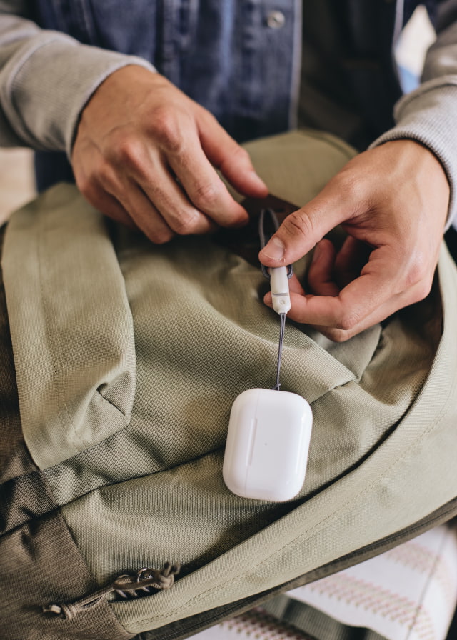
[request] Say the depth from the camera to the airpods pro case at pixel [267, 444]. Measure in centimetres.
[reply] ~37.5 centimetres
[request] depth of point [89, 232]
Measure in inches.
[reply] ~18.7 inches
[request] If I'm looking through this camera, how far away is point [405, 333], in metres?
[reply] ~0.444 metres
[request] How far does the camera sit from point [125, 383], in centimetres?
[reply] ~38.8 centimetres
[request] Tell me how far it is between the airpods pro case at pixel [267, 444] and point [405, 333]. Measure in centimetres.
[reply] ~13.0 centimetres
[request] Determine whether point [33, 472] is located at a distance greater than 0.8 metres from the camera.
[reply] no
